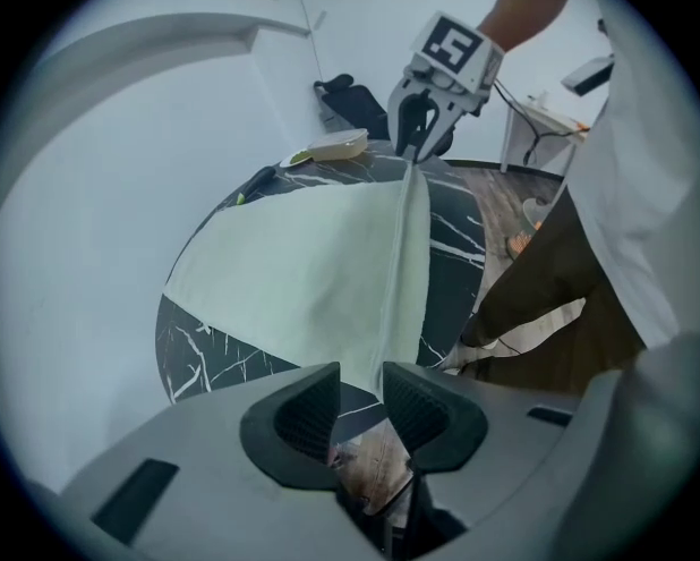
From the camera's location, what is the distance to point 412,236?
19.1 centimetres

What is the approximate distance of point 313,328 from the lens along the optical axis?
172 mm

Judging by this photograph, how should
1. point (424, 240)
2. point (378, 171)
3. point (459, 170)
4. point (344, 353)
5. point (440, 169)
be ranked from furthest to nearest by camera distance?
point (459, 170) → point (378, 171) → point (440, 169) → point (424, 240) → point (344, 353)

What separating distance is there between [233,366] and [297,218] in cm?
24.9

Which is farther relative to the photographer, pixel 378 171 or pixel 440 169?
pixel 378 171

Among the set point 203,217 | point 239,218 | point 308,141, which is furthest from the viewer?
point 308,141

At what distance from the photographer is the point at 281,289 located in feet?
0.706

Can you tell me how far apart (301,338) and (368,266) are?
0.349ft

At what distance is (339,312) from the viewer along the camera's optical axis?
17.3 cm

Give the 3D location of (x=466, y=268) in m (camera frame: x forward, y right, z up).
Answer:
(0.163, 0.126, 0.014)

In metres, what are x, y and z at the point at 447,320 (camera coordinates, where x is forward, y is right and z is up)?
(0.143, 0.091, -0.037)

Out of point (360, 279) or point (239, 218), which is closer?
point (360, 279)

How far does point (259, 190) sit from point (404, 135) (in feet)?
1.387

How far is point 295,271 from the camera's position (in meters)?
0.224

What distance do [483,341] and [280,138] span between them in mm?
1455

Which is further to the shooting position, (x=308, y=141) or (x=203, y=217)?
(x=308, y=141)

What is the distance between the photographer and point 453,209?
0.209 meters

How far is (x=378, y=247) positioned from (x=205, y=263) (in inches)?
15.18

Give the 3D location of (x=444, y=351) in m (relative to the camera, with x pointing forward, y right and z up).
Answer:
(0.131, 0.083, -0.063)

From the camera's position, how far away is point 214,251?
0.340 m

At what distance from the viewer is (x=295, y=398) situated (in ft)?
0.200

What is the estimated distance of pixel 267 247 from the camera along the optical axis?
0.898 ft

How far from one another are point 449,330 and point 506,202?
1.620 meters
